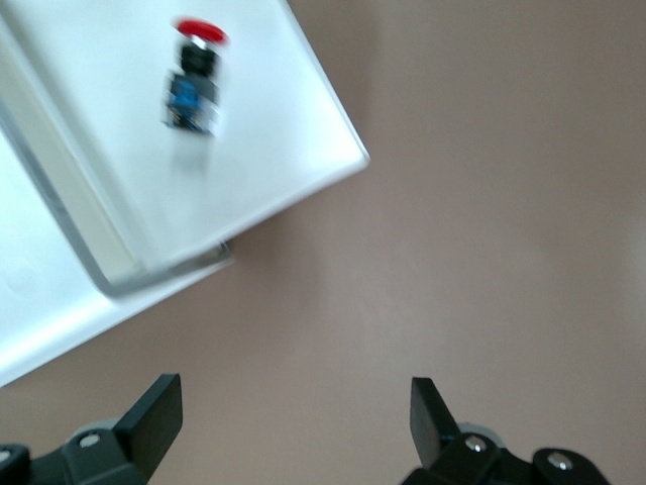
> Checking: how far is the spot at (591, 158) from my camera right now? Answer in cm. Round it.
That's 46 centimeters.
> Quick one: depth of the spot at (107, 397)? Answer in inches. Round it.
Somewhere near 19 inches.
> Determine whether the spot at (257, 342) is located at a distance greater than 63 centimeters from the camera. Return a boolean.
False
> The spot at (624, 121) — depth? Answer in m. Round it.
Roughly 0.46 meters.
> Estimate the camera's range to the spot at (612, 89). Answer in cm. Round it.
The spot at (612, 89) sits about 46 centimeters away.
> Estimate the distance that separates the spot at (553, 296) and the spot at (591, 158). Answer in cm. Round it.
About 17 centimeters.
